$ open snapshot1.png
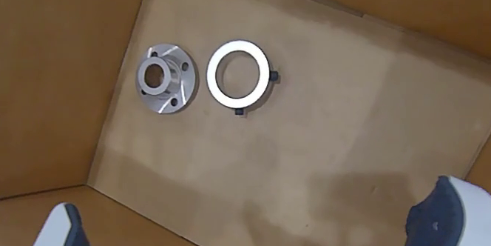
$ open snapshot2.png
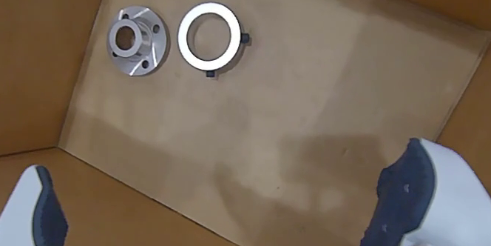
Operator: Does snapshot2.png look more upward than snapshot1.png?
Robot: No
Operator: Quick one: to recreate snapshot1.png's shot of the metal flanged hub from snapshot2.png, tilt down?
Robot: No
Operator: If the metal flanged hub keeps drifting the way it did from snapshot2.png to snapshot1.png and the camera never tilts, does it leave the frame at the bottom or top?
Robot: Bottom
